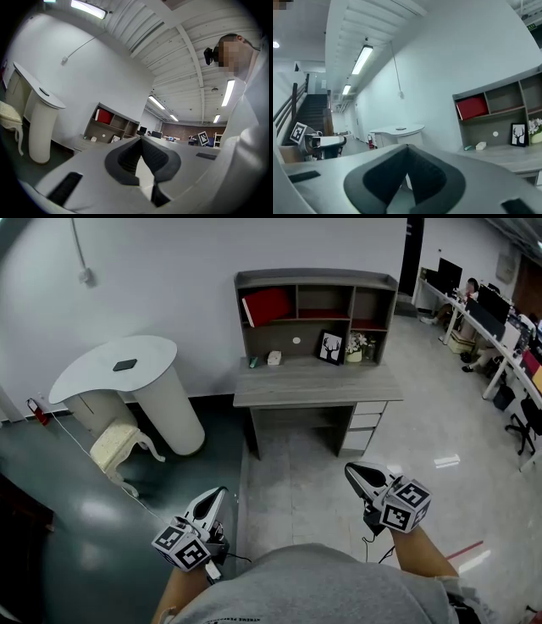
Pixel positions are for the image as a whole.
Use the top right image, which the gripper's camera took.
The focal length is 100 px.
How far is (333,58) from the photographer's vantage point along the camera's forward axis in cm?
177.0

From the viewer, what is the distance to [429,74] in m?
1.307

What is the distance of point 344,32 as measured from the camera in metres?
1.360

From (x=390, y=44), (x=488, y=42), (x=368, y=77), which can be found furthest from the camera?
(x=368, y=77)

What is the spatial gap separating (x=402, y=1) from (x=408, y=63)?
0.957 meters

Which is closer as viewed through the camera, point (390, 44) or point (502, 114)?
point (502, 114)

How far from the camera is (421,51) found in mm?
1333

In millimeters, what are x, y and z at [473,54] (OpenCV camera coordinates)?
(689, -537, 835)

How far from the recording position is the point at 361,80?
355.9 cm

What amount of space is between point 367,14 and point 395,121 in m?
2.022

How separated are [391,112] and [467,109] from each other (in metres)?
1.560

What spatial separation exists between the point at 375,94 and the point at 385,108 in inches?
24.80

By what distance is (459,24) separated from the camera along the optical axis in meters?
0.846

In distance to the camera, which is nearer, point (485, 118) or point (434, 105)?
point (485, 118)

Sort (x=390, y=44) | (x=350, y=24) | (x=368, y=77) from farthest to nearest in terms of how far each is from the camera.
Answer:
1. (x=368, y=77)
2. (x=390, y=44)
3. (x=350, y=24)

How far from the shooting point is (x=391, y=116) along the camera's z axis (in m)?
2.140

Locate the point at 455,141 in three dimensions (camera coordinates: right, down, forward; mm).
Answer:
(570, 433, 1142)

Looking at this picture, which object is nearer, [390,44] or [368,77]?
[390,44]

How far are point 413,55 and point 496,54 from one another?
1.149 metres

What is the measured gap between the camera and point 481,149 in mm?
806

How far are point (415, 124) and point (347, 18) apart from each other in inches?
80.22

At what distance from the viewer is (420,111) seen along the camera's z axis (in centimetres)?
152.5

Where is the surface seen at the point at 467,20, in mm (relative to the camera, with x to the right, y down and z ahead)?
(681, -963, 768)
